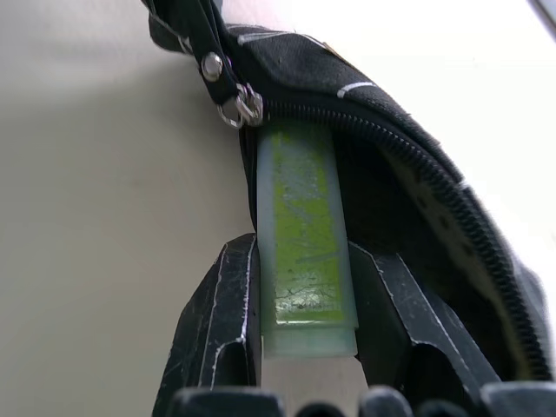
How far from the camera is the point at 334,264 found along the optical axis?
84 millimetres

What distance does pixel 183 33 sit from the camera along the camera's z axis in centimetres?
10.2

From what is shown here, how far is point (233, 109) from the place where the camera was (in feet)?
0.328

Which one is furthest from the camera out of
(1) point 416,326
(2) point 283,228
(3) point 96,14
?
(3) point 96,14

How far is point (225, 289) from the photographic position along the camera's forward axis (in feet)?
0.230

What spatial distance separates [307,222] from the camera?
90 mm

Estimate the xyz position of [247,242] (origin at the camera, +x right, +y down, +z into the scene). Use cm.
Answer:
(-0.7, 0.9, 8.9)

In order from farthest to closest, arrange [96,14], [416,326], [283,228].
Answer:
[96,14]
[283,228]
[416,326]

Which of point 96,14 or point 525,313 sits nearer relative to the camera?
point 525,313

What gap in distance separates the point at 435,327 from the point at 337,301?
0.023 metres

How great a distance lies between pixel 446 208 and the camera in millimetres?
81

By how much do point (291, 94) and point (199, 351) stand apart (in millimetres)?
68

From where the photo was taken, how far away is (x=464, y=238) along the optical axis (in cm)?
7.9

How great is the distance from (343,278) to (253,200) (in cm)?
3.6

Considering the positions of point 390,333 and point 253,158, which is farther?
point 253,158

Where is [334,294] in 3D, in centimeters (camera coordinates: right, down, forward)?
(1.4, 2.0, 7.9)

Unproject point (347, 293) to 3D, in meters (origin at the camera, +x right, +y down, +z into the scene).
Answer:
(0.017, 0.020, 0.080)

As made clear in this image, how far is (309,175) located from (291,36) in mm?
49

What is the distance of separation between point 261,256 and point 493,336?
0.181 feet

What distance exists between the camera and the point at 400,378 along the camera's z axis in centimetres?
6.0

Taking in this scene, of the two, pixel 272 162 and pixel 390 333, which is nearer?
pixel 390 333

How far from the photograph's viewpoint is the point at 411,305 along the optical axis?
0.212ft

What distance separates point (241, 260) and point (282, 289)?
0.012 metres
